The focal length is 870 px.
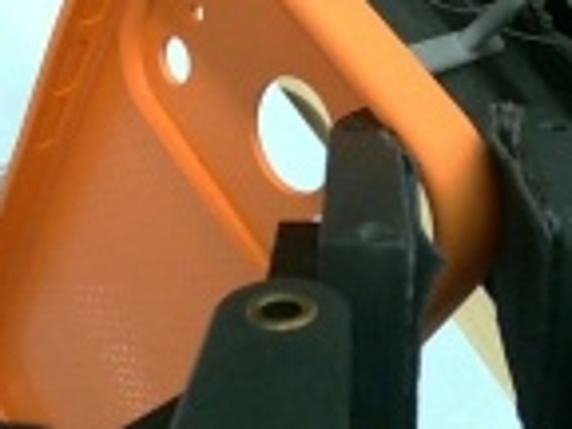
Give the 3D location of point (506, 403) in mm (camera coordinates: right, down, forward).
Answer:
(85, 72, 332)

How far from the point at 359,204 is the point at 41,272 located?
0.379ft

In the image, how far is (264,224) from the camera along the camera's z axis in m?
0.124

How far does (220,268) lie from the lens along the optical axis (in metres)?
0.134

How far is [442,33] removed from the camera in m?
1.709

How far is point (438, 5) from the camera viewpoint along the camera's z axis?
174.8 centimetres

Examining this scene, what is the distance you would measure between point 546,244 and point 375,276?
0.015 meters

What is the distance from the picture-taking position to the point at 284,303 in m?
0.072

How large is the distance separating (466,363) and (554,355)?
0.866 ft

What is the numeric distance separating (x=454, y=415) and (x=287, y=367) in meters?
0.264

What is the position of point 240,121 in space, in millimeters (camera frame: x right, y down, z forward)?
(-6, -13, 118)

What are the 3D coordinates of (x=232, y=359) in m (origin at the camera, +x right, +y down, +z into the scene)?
(-0.004, 0.010, 0.066)

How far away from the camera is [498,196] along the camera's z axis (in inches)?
3.55

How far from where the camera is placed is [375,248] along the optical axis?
0.074 m

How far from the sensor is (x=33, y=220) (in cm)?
17.5

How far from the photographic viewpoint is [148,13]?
0.132 metres
